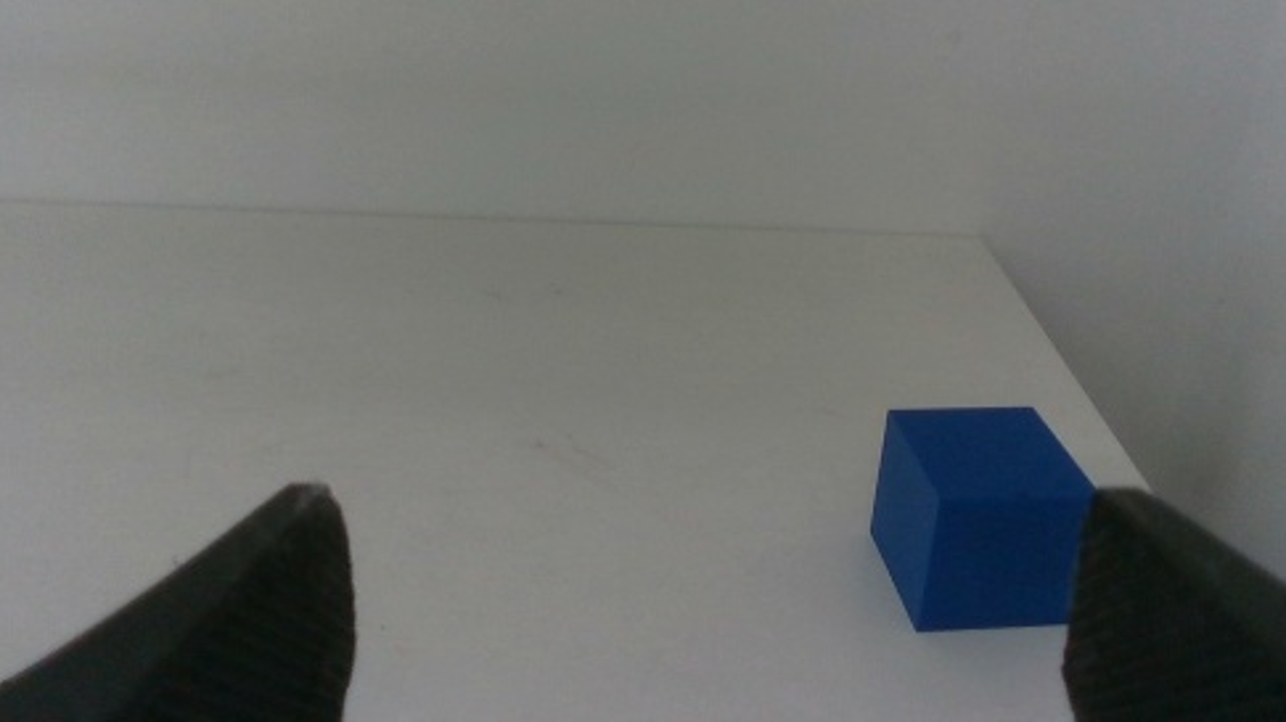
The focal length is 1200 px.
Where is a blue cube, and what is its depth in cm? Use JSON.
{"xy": [983, 495], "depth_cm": 35.6}
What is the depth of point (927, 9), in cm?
62.6
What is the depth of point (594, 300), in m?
0.585
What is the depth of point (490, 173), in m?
0.658
